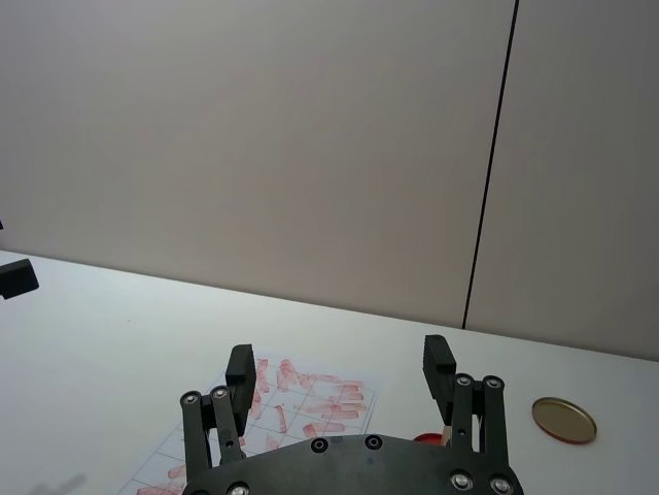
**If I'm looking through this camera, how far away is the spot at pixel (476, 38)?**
53 cm

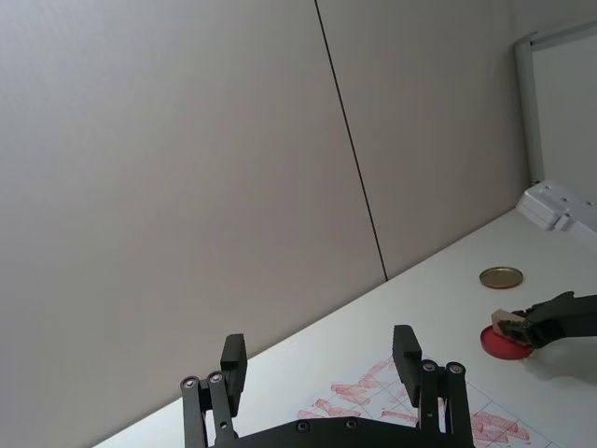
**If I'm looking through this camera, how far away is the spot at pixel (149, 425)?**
50 cm

